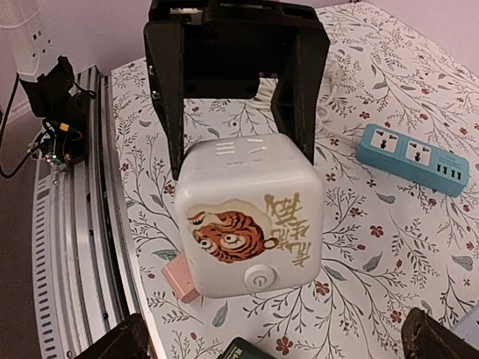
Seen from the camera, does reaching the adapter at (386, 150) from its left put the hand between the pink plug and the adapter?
yes
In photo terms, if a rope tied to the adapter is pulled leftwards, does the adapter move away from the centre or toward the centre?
toward the centre
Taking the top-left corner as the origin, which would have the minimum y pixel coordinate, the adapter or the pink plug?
the adapter
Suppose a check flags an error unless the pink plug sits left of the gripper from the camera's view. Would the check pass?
yes
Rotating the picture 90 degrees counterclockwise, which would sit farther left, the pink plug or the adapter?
the adapter
